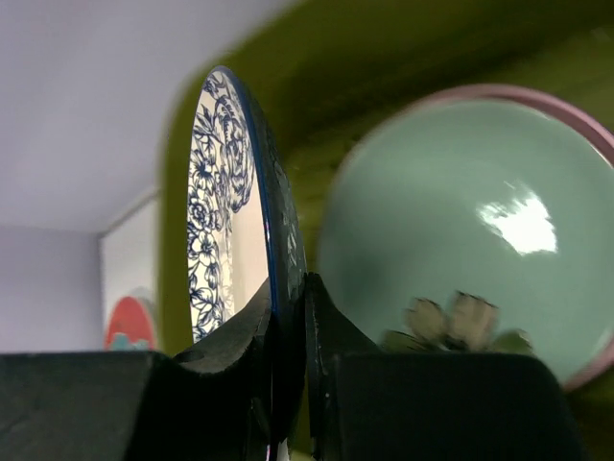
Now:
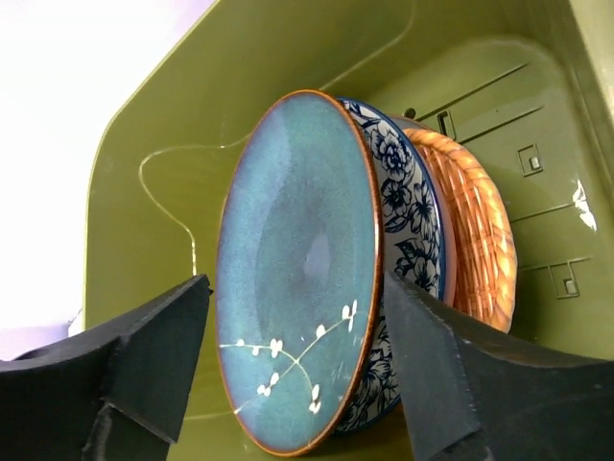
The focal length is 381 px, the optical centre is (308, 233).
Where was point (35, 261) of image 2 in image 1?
[81, 177]
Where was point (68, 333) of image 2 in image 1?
[104, 243]
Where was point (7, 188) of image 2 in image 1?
[62, 108]
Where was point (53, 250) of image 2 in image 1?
[99, 169]
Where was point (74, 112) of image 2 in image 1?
[144, 40]
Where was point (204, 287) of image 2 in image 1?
on the gripper
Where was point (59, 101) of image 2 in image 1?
[129, 26]
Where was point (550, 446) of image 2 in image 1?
on the gripper
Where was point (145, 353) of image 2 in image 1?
on the gripper
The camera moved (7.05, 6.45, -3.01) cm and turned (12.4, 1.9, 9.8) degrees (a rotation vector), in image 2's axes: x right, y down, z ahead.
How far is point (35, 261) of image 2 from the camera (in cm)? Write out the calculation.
Match in image 1: (81, 177)
Lens distortion: small
With the camera's turn undone = (81, 177) rotated by (-12.4, -1.9, -9.8) degrees = (64, 301)
Shift in y = 301 - 261 = 40 px
Pixels from centre = 301 - 233 = 68 px
Depth = (focal length · move down - pixels from centre · move ahead) / shift = (381 · 6.45 - 68 · (-3.01)) / 40 = (2457.45 - (-204.68)) / 40 = 2662.13 / 40 = 66.6 cm
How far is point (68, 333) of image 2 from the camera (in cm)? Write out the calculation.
Match in image 1: (104, 243)
Lens distortion: small
With the camera's turn undone = (104, 243) rotated by (-12.4, -1.9, -9.8) degrees = (91, 366)
Shift in y = 366 - 333 = 33 px
Pixels from centre = 366 - 233 = 133 px
Depth = (focal length · move down - pixels from centre · move ahead) / shift = (381 · 6.45 - 133 · (-3.01)) / 33 = (2457.45 - (-400.33)) / 33 = 2857.78 / 33 = 86.6 cm
